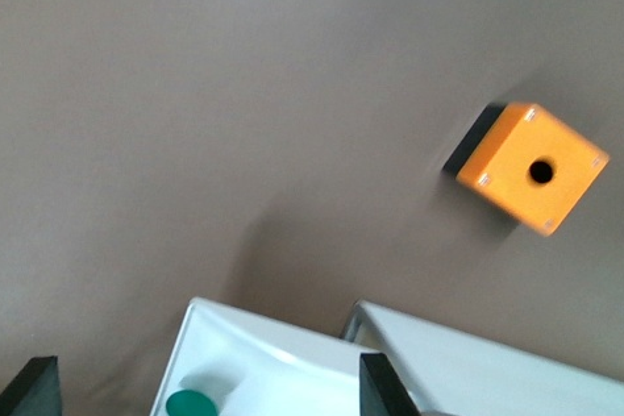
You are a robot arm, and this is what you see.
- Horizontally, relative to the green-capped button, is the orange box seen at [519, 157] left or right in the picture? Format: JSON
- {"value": "right"}
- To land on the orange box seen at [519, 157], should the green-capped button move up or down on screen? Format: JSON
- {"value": "up"}
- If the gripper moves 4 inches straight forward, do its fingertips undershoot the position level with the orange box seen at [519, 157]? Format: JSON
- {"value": true}
